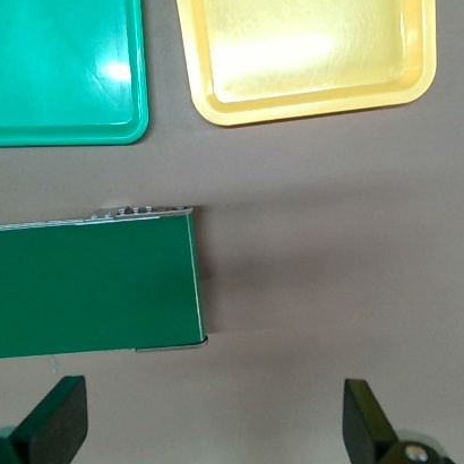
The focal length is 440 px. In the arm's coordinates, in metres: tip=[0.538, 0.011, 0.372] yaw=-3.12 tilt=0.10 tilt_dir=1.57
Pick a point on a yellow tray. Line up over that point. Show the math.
Yellow tray: pixel (292, 36)
Spot straight below the gripper: (236, 214)
Gap right in the picture: about 0.065 m
Gap up in the picture: about 0.200 m
Picture right, in the arm's axes = (cos(yaw), sin(yaw)) = (cos(-3.12), sin(-3.12)) = (-1.000, -0.022)
Picture up, in the arm's axes = (-sin(yaw), cos(yaw)) = (0.022, -1.000)
Move = gap right * picture right + gap up * picture up = 0.065 * (-1.000, -0.022) + 0.200 * (0.022, -1.000) = (-0.061, -0.201) m
Target = tip + move = (0.538, 0.011) + (-0.061, -0.201) = (0.477, -0.190) m
Distance to move = sqrt((-0.061)^2 + (-0.201)^2) = 0.210 m
Already lined up (within 0.02 m)? 0.210 >= 0.02, so no
